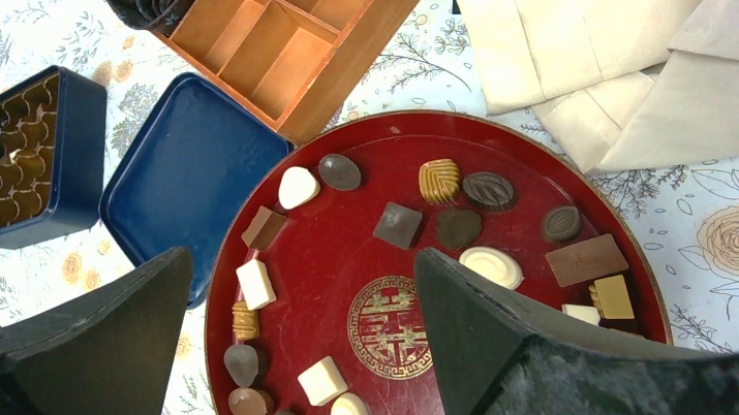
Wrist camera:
the chocolate @ (x=488, y=189) how wide
Roughly is fine. -> 34 millimeters
Could you figure out which of the chocolate @ (x=488, y=189) and the red plate is farther away? -> The red plate
I'm wondering how far the red plate @ (x=341, y=315) is from the chocolate @ (x=488, y=189). Roughly is fine. -> 137 millimeters
